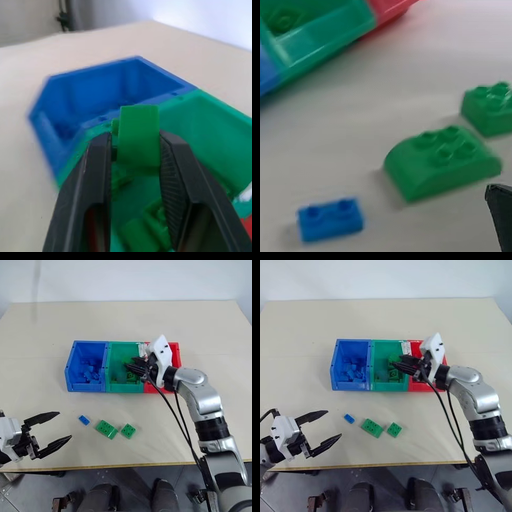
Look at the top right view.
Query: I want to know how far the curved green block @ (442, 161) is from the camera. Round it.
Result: 0.18 m.
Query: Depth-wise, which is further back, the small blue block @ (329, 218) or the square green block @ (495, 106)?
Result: The square green block.
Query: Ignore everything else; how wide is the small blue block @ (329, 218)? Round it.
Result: 0.02 m.
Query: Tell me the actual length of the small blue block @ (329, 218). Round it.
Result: 0.03 m.
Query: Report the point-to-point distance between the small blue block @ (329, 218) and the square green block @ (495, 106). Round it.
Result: 0.13 m.
